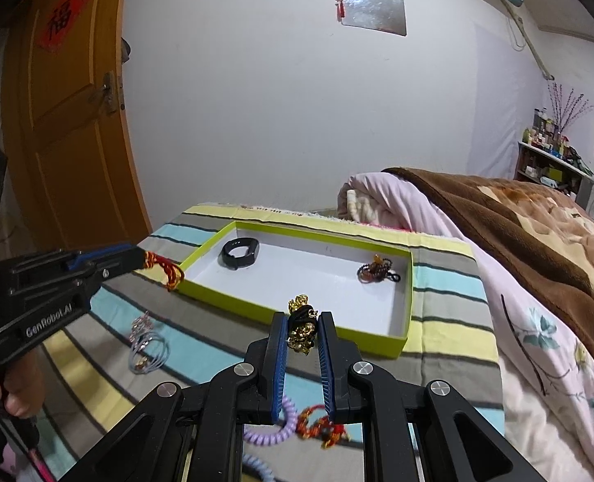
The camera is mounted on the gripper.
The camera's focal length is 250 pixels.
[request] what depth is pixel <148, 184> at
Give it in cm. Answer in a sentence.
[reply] It's 122.1 cm away.
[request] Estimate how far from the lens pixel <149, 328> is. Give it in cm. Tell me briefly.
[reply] 25.0 cm from the camera.
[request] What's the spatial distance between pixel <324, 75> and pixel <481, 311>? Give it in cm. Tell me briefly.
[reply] Estimated: 125.4 cm.
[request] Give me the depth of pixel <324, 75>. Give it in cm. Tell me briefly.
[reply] Roughly 108.1 cm.
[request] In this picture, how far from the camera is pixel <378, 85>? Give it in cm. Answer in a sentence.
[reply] The camera is 113.4 cm from pixel <378, 85>.
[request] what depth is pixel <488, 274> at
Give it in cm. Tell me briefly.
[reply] Roughly 35.3 cm.
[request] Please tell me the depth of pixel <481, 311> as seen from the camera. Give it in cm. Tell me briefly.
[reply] Around 24.8 cm.
